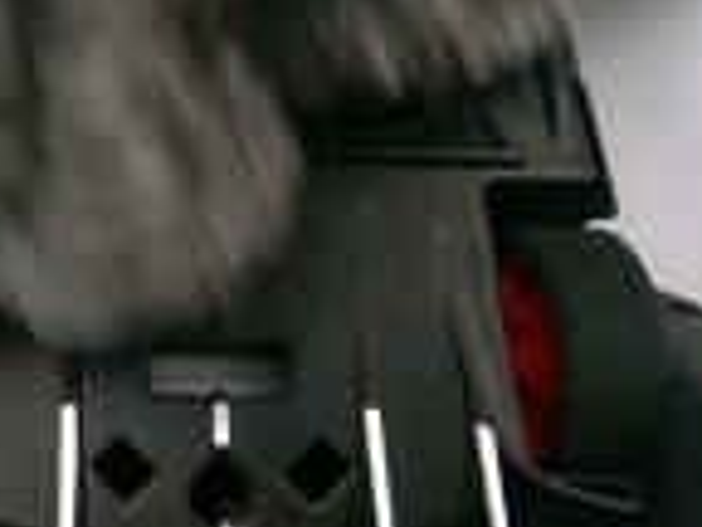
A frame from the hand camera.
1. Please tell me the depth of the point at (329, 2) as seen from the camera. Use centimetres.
The depth is 7.7 centimetres.
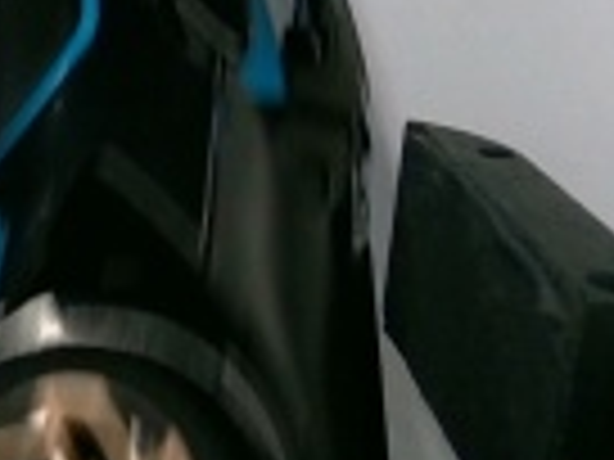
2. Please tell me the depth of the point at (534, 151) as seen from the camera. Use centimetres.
The depth is 15.1 centimetres.
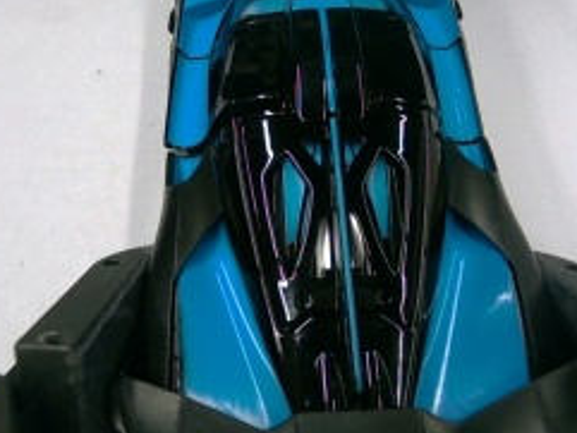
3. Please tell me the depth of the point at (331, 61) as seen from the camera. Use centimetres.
The depth is 8.5 centimetres.
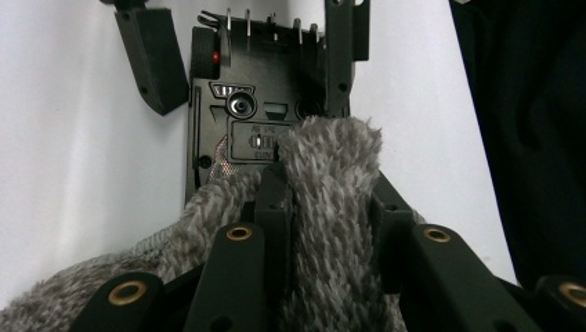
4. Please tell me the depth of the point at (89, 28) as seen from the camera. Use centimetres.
The depth is 15.8 centimetres.
